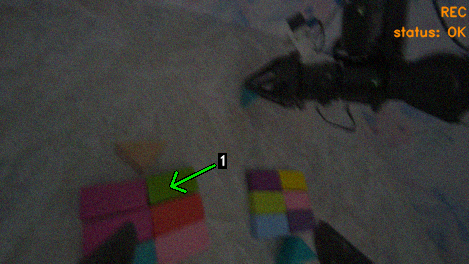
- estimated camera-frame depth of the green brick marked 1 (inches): 8.9
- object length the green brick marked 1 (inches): 2.3
